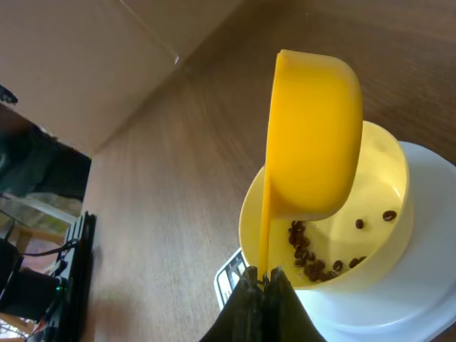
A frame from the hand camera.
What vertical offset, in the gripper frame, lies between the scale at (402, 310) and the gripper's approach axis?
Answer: down 0.072 m
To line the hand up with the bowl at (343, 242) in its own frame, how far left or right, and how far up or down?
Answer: right 0.052 m, down 0.063 m
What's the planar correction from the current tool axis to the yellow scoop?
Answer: right 0.016 m, up 0.044 m
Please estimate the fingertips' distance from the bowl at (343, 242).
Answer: approx. 0.130 m
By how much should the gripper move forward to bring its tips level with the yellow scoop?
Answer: approx. 0.030 m
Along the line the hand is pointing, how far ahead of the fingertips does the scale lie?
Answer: approx. 0.053 m
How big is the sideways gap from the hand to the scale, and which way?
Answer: right 0.075 m
